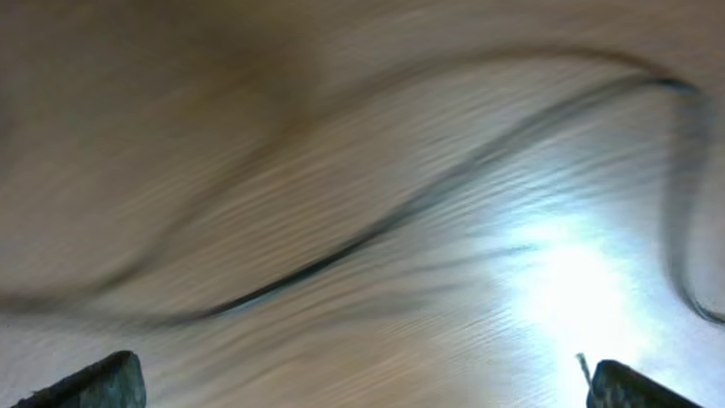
Is the camera more than 0.09 meters away from the surface at (270, 364)?

Yes.

Would you say the surface at (86, 26) sits under 0.2 meters away from the camera?

Yes.

If I'm looking through this camera, how far away is the surface at (666, 109) (m)?

0.166 meters.

Is the surface at (90, 211) nearer the camera than the surface at (560, 212), or is it the reverse?

The surface at (90, 211).

What depth would a depth sensor at the camera report for the surface at (320, 358) (m)?

0.183 meters.

What distance separates the surface at (301, 281) from the camera (m)?

0.170 meters.

